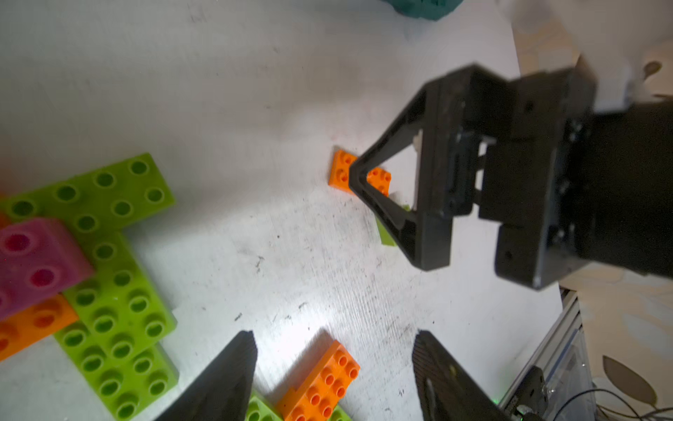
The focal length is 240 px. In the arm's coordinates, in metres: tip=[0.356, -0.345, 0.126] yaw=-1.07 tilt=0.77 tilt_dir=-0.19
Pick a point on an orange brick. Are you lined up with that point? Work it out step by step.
Orange brick: pixel (307, 404)
Where the gripper would land if lowered straight down: (265, 290)
Error right in the image ≈ 0.029 m
Error up in the image ≈ -0.080 m
Image right, in the arm's axes = (cos(yaw), sin(yaw)) = (cos(-1.07), sin(-1.07)) = (0.480, -0.877)
Image up, in the arm's axes = (-sin(yaw), cos(yaw)) = (0.877, 0.480)
Move = error right × image right + error up × image up = 0.029 × (0.480, -0.877) + (-0.080) × (0.877, 0.480) = (-0.056, -0.064) m
New position = tip + move = (0.356, -0.345) + (-0.056, -0.064) = (0.300, -0.409) m
Length of the move = √((-0.056)² + (-0.064)²) = 0.085 m
Lined up (within 0.02 m)? 0.085 ≥ 0.02, so no
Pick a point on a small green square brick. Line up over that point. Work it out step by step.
Small green square brick: pixel (113, 196)
Where the gripper would land if lowered straight down: (265, 290)
Error right in the image ≈ -0.089 m
Error up in the image ≈ 0.061 m
Image right, in the arm's axes = (cos(yaw), sin(yaw)) = (cos(-1.07), sin(-1.07)) = (0.480, -0.877)
Image up, in the arm's axes = (-sin(yaw), cos(yaw)) = (0.877, 0.480)
Move = error right × image right + error up × image up = -0.089 × (0.480, -0.877) + 0.061 × (0.877, 0.480) = (0.011, 0.107) m
New position = tip + move = (0.356, -0.345) + (0.011, 0.107) = (0.367, -0.238) m
Length of the move = √(0.011² + 0.107²) = 0.108 m
Lined up before moving (within 0.02 m)? 0.108 ≥ 0.02, so no
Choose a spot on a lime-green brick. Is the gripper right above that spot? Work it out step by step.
Lime-green brick: pixel (115, 301)
Where the gripper would land if lowered straight down: (265, 290)
Error right in the image ≈ -0.086 m
Error up in the image ≈ 0.008 m (measured in the arm's xy plane; from this camera angle, the point appears below the landing spot)
Image right, in the arm's axes = (cos(yaw), sin(yaw)) = (cos(-1.07), sin(-1.07)) = (0.480, -0.877)
Image up, in the arm's axes = (-sin(yaw), cos(yaw)) = (0.877, 0.480)
Move = error right × image right + error up × image up = -0.086 × (0.480, -0.877) + 0.008 × (0.877, 0.480) = (-0.034, 0.079) m
New position = tip + move = (0.356, -0.345) + (-0.034, 0.079) = (0.322, -0.266) m
Length of the move = √((-0.034)² + 0.079²) = 0.086 m
Lined up (within 0.02 m)? 0.086 ≥ 0.02, so no
